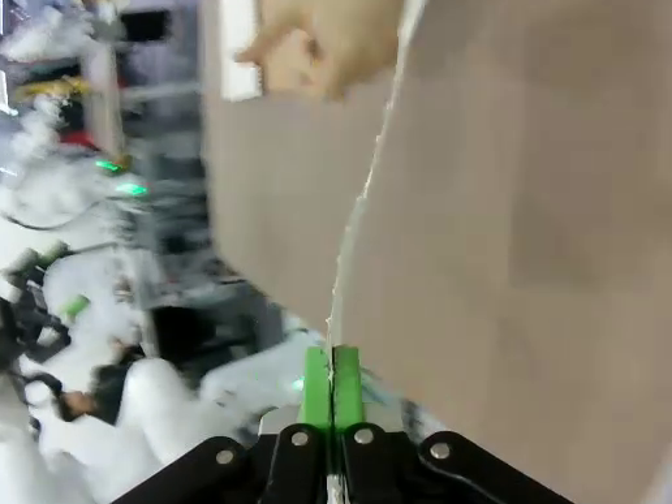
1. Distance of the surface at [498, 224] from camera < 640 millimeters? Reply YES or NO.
YES.
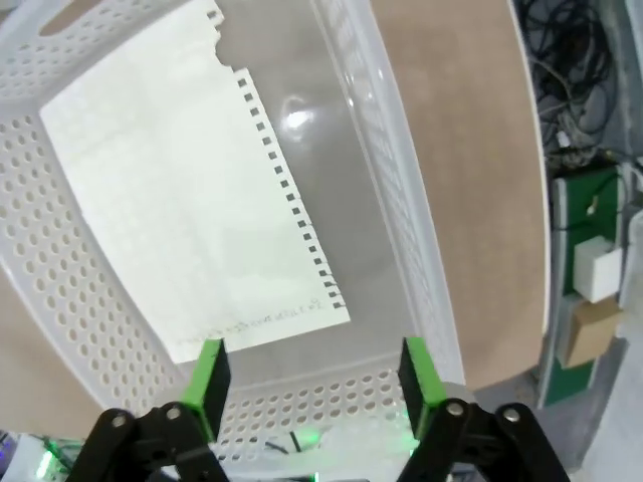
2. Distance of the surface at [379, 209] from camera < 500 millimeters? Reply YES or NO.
YES.
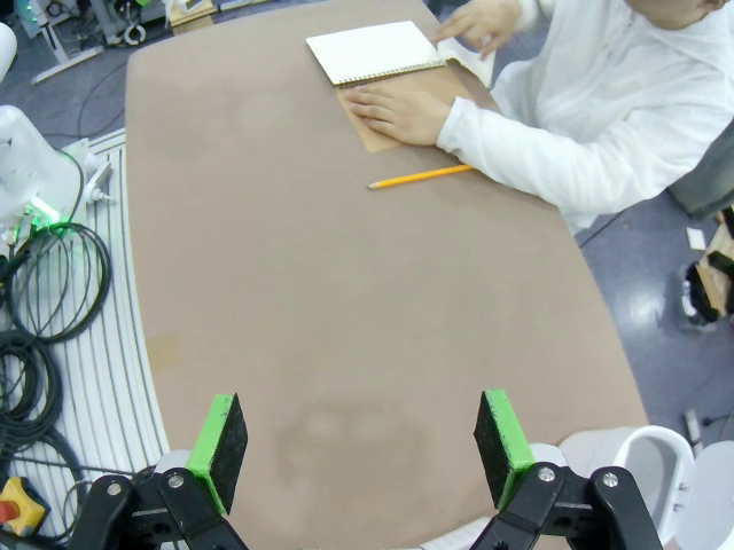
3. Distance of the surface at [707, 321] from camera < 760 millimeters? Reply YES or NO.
NO.
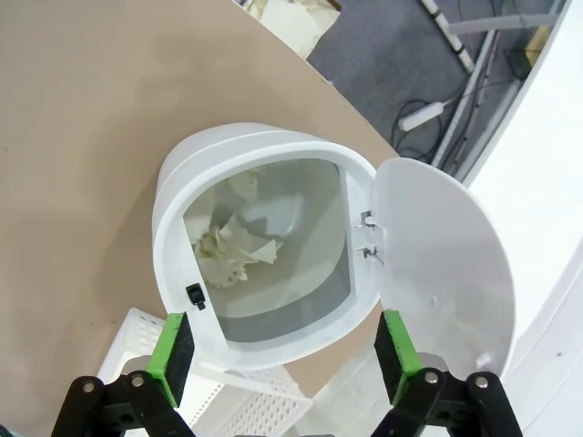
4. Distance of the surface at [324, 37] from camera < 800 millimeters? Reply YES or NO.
NO.
